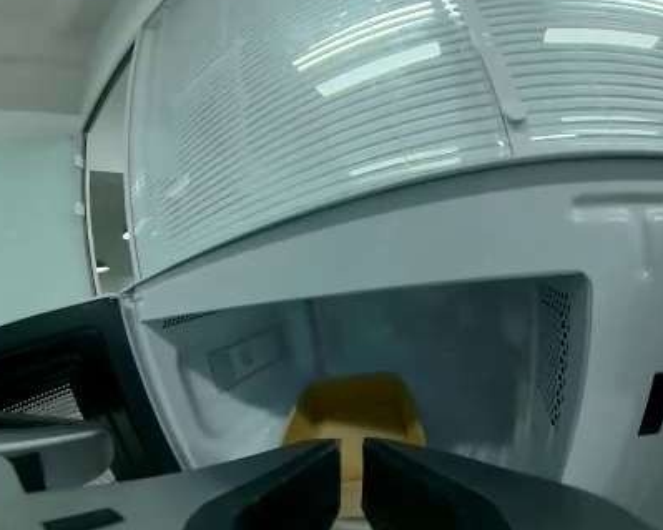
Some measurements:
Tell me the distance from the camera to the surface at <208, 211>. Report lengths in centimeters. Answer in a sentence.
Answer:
The depth of the surface at <208, 211> is 63.2 centimetres.
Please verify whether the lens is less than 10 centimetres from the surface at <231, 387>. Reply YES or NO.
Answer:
NO.
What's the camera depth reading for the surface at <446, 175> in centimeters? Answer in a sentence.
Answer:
The depth of the surface at <446, 175> is 6.5 centimetres.
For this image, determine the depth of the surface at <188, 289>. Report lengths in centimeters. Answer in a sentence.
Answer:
Relative to the camera, the surface at <188, 289> sits at a depth of 13.4 centimetres.
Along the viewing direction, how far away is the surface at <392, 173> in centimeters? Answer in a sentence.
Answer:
The surface at <392, 173> appears at a camera distance of 39.7 centimetres.
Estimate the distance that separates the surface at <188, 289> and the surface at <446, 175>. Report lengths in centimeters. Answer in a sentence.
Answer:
The actual distance between the surface at <188, 289> and the surface at <446, 175> is close to 13.8 centimetres.
